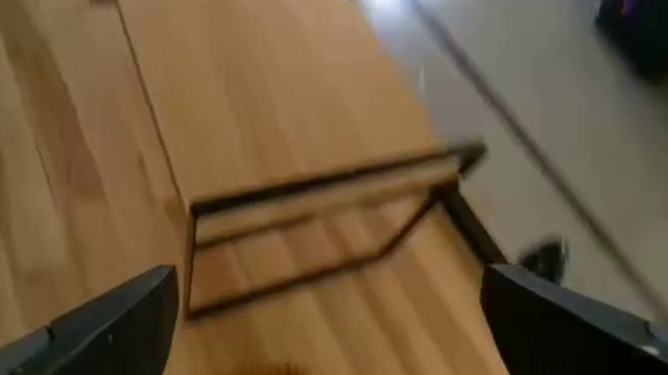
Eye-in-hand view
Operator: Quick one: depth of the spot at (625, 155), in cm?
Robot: Approximately 196.6 cm.
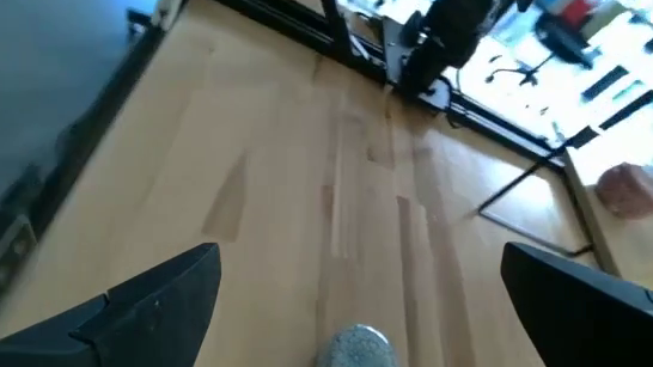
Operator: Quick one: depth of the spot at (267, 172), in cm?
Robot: Approximately 41.0 cm.
